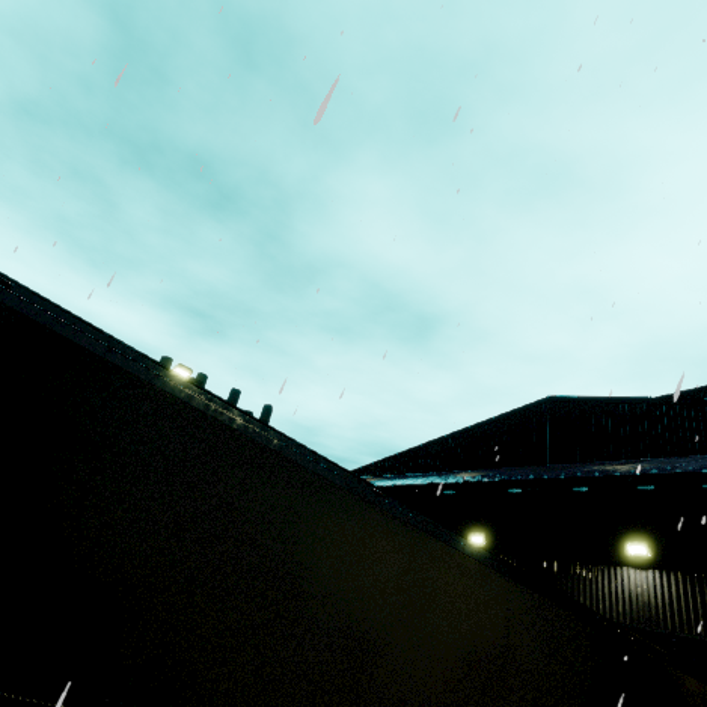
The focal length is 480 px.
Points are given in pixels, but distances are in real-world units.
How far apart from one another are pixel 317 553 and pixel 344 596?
592 millimetres

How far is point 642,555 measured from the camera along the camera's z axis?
43.1 feet

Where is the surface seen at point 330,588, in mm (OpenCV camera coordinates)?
(-272, 2598, 5331)

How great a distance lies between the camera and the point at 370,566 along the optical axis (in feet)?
18.9

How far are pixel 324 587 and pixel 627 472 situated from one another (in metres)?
6.55

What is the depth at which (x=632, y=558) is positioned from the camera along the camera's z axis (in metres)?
13.3

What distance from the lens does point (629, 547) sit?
43.7ft

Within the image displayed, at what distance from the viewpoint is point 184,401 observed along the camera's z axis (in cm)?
473

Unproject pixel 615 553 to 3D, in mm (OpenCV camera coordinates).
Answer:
(7068, 5499, 13668)

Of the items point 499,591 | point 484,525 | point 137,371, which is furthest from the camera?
point 484,525

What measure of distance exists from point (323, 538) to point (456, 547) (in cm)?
227

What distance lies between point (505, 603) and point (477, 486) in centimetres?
337

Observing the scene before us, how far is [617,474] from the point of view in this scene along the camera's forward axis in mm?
8987

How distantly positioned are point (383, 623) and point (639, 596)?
10399 mm

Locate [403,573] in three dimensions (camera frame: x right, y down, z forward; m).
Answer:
(0.59, 2.74, 6.05)

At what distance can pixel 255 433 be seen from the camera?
203 inches

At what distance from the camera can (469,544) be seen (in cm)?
703

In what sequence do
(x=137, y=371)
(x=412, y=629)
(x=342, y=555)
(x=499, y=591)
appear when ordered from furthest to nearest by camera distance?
(x=499, y=591) → (x=412, y=629) → (x=342, y=555) → (x=137, y=371)

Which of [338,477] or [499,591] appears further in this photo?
[499,591]

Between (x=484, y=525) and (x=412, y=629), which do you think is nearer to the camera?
(x=412, y=629)

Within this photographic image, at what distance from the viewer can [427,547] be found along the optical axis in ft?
21.1

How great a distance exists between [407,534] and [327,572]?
133cm
